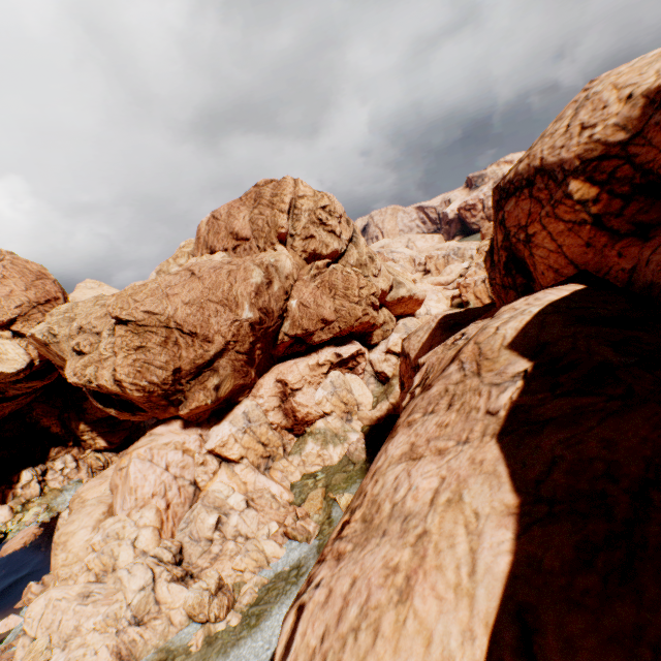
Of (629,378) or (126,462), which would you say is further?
(126,462)

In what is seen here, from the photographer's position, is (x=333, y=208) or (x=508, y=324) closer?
(x=508, y=324)

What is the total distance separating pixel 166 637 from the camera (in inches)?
839

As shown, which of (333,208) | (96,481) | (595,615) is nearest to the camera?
(595,615)

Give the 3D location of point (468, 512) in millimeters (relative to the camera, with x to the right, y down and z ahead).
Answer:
(2389, 3159, 5727)

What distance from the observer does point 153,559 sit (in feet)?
80.9

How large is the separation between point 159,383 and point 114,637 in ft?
59.8

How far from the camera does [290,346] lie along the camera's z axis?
1721 inches

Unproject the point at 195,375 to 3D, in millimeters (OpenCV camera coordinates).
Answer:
(-13649, 4550, 33469)

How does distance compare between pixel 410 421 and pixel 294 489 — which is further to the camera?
pixel 294 489

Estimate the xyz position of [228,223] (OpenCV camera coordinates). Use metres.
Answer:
(-13.82, -14.52, 44.91)

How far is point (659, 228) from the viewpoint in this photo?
30.1ft

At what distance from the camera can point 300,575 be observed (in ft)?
77.1

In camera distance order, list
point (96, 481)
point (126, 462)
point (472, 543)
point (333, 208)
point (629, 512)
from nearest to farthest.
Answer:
point (629, 512)
point (472, 543)
point (126, 462)
point (96, 481)
point (333, 208)

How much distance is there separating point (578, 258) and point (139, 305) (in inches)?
1347

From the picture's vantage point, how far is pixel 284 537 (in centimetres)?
2834

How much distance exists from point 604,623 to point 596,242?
10600mm

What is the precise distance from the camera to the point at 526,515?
5.08 meters

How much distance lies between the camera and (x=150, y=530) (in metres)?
26.0

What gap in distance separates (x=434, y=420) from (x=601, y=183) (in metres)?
8.94

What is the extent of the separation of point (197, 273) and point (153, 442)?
57.4ft

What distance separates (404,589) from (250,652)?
20.6 metres

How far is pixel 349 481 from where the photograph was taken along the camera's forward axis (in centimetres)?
3262
